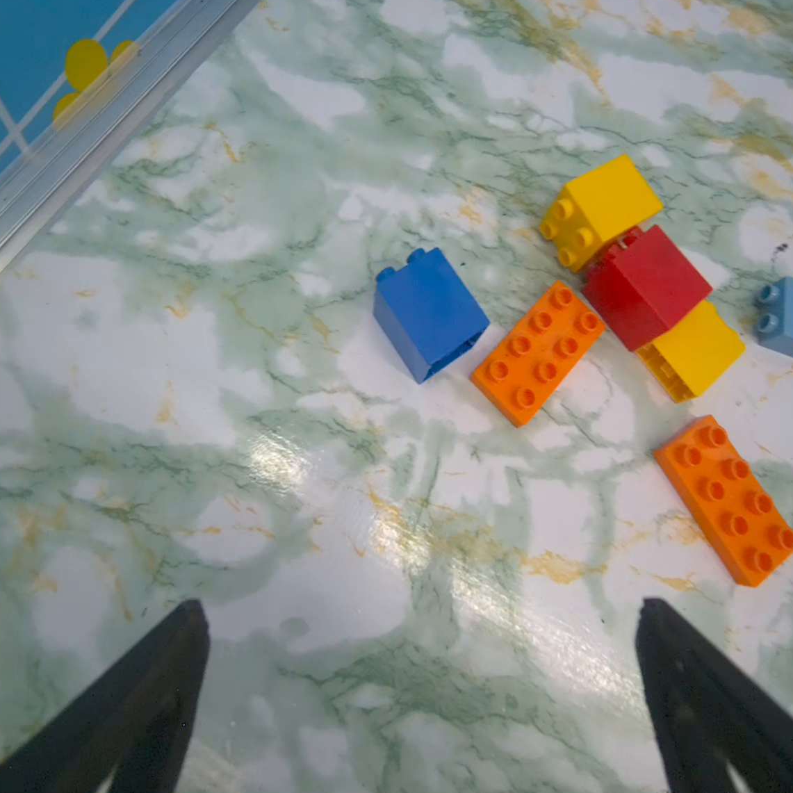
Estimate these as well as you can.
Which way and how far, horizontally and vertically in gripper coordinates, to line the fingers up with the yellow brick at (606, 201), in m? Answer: It's 0.091m right and 0.051m up in the gripper's frame.
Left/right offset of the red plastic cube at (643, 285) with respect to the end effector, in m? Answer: That's 0.103m right.
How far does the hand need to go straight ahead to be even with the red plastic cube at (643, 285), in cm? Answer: About 13.9cm.
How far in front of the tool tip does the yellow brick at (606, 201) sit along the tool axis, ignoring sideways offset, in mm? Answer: 164mm forward.
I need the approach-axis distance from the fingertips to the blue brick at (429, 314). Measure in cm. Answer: Approximately 11.6cm.
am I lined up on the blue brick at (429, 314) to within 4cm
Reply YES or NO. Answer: YES.
